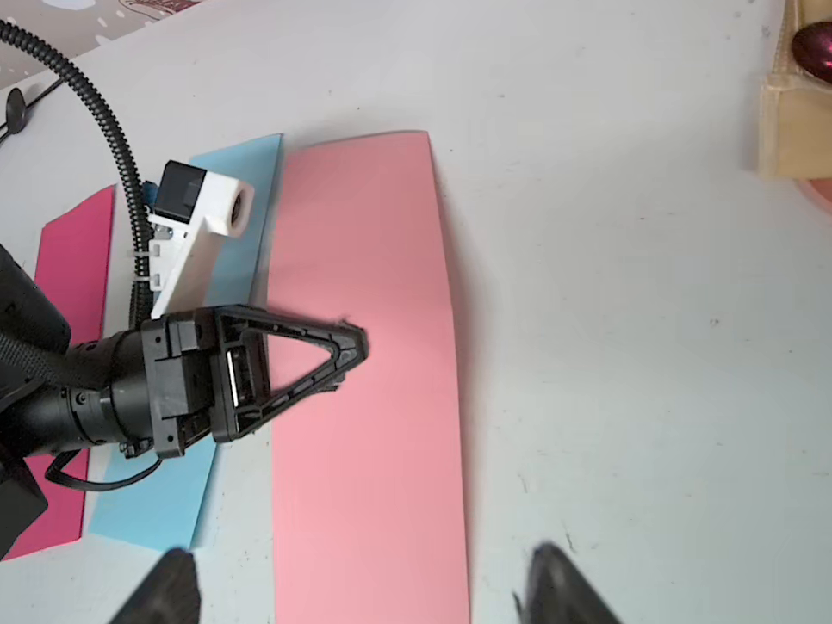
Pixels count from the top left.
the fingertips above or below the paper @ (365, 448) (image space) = below
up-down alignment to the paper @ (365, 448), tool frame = 16 cm down
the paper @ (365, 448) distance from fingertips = 24 cm
